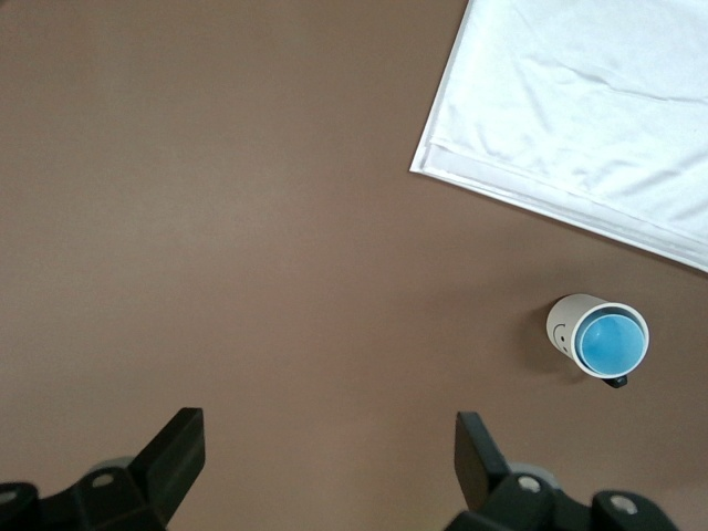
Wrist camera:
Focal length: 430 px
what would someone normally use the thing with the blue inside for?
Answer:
drinking hot drinks
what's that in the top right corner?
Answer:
folded white cloth
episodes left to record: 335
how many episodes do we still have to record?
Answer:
There are 335 episodes left to record.
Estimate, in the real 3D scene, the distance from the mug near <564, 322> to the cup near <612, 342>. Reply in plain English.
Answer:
Estimated: 5.9 centimetres.
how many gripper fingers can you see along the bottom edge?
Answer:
There are two gripper fingers.
